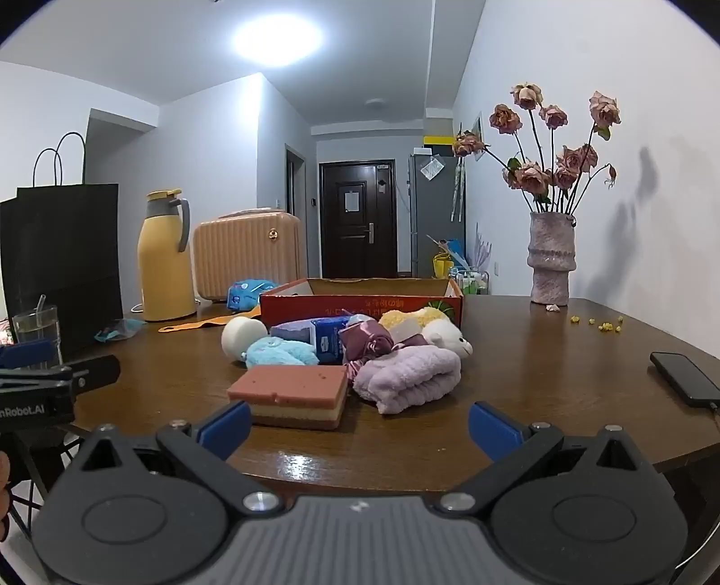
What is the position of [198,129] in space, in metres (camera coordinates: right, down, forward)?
(-1.722, -2.060, 2.784)

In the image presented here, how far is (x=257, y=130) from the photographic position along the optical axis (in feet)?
9.02

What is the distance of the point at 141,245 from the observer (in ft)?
2.14

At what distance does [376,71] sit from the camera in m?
2.78

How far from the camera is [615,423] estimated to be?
242 mm

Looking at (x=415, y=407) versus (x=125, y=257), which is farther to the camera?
(x=125, y=257)

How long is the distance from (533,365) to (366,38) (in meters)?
3.09

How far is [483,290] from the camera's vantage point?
2266mm

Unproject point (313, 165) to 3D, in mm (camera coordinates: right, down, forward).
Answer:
(-741, -2456, 4720)

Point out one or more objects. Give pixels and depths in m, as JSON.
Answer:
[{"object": "dark wooden table", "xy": [518, 360], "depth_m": 0.417}, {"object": "folded lilac towel", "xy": [412, 375], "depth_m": 0.296}, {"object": "red cardboard box", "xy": [360, 302], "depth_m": 0.514}, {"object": "fluffy blue plush", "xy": [279, 352], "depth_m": 0.375}, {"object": "layered pink-and-cream sponge block", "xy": [291, 397], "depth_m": 0.271}]

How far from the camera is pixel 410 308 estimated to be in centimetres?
50.2

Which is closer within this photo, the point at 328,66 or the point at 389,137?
the point at 328,66

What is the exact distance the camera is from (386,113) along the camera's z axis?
398.5cm

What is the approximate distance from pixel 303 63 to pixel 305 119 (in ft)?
5.37

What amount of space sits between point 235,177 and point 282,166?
2.687 ft

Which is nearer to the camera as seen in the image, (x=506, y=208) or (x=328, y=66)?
(x=506, y=208)

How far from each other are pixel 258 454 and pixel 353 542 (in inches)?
8.74

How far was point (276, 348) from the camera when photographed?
0.38 metres
